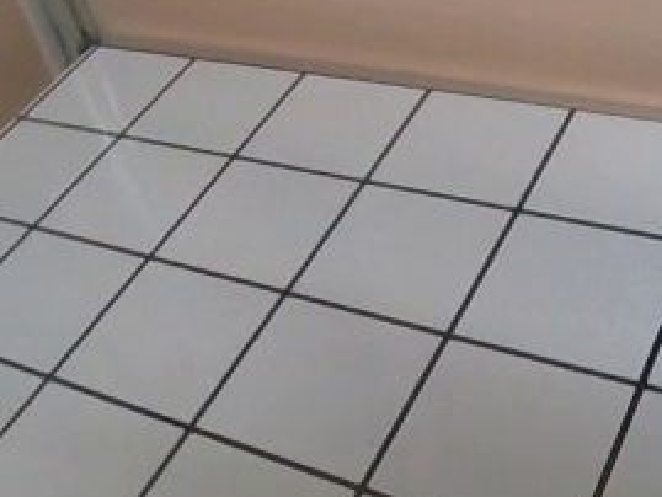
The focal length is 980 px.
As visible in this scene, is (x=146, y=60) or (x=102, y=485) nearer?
(x=102, y=485)

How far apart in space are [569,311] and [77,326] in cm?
27.9

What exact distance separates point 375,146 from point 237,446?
0.238 meters

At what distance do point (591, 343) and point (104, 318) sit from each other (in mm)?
275

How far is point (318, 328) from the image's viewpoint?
1.728 ft

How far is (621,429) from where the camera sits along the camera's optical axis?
444 millimetres

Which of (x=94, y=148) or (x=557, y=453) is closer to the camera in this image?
(x=557, y=453)

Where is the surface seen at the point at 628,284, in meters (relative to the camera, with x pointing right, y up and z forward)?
(0.155, -0.019, 0.507)

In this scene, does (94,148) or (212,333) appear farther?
(94,148)

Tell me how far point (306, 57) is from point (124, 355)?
29.9cm

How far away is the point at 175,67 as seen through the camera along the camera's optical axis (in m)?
0.758

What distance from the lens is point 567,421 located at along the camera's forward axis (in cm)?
45.2

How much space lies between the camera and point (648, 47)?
1.999 feet

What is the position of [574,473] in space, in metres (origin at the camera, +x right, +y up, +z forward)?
(0.109, -0.101, 0.431)

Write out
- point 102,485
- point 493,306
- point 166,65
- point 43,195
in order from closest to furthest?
point 102,485 < point 493,306 < point 43,195 < point 166,65

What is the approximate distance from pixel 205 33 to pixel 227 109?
0.403 feet

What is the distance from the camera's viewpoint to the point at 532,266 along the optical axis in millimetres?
530

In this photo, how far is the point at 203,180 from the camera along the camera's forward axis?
25.41 inches

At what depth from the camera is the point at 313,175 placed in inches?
24.65

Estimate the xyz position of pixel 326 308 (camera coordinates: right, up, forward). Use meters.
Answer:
(-0.003, -0.034, 0.537)

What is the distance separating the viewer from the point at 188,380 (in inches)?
20.39

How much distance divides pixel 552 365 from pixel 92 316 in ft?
0.877

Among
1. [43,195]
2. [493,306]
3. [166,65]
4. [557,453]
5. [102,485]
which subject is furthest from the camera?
[166,65]
